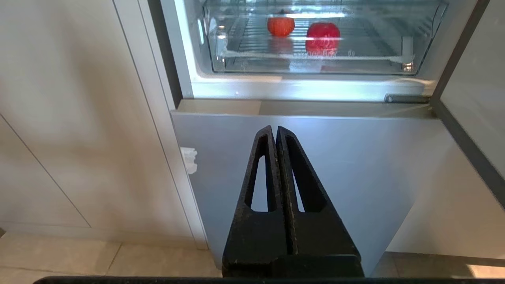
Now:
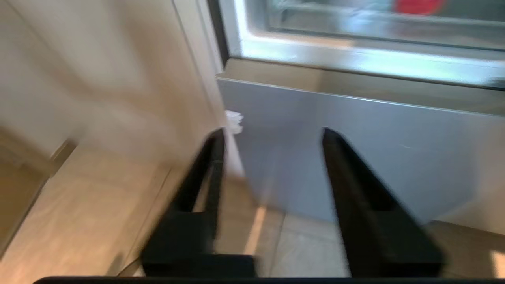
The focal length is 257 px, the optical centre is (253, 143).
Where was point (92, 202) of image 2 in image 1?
out of view
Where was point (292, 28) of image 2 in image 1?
[233, 70]
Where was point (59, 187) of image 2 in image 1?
out of view
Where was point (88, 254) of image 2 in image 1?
out of view
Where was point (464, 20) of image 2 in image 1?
[356, 57]
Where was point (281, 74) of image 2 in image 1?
[227, 106]
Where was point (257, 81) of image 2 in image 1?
[207, 112]
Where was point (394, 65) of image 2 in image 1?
[316, 91]
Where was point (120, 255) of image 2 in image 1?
out of view
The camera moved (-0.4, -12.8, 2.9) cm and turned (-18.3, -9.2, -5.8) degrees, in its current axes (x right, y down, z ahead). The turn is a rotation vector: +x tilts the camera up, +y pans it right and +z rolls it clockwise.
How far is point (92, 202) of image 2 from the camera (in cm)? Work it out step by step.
Match in image 1: out of view, so can't triangulate
Estimated depth ≈ 128.1 cm
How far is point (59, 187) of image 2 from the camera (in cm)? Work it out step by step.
Match in image 1: out of view, so can't triangulate
Estimated depth ≈ 135.6 cm
